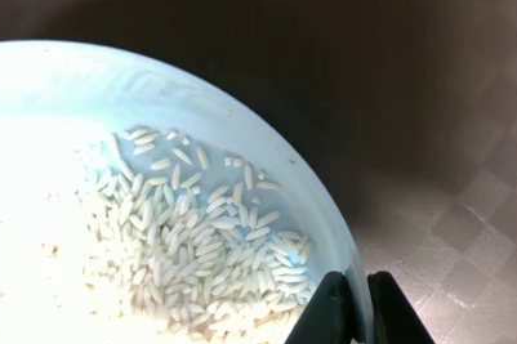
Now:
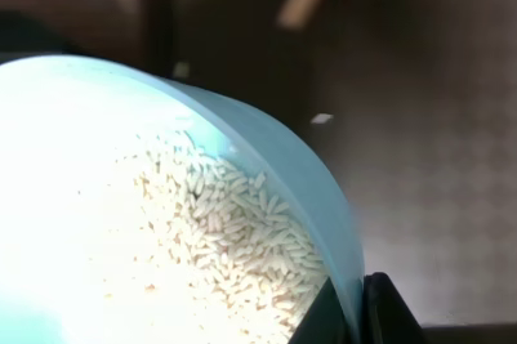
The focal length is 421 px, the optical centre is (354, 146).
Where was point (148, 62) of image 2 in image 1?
out of view
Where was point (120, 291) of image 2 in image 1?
out of view
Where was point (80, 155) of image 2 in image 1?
out of view
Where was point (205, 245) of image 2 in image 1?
moved
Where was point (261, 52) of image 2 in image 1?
out of view
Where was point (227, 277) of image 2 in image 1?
moved
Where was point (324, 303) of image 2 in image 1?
on the gripper
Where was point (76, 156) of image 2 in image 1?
out of view
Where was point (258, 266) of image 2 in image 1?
moved
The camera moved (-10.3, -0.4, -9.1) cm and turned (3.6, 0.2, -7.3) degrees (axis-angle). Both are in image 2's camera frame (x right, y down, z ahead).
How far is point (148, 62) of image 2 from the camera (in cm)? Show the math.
In image 1: out of view, so can't triangulate
Depth by eye: about 19.4 cm
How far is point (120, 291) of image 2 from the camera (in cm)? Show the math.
In image 1: out of view, so can't triangulate
Depth by eye: about 11.5 cm
